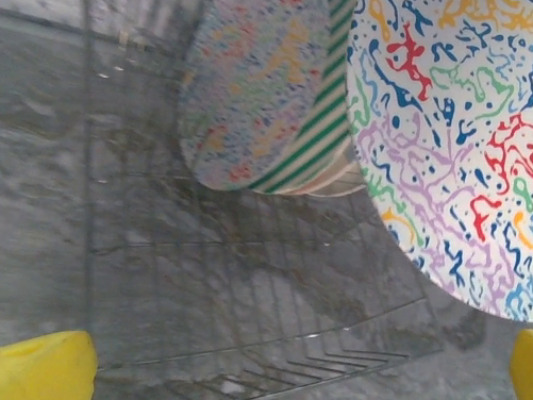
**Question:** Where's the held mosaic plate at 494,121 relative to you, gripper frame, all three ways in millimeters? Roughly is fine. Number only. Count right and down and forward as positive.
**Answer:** [+100, -14, +145]

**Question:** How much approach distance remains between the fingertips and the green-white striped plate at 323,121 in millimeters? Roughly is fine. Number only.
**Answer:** 348

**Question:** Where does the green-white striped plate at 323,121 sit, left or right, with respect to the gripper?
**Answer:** right

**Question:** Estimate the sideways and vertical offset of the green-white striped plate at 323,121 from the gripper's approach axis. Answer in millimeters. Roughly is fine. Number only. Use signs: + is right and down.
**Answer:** [+22, +42]

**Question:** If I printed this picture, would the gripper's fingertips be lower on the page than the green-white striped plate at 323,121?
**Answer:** yes

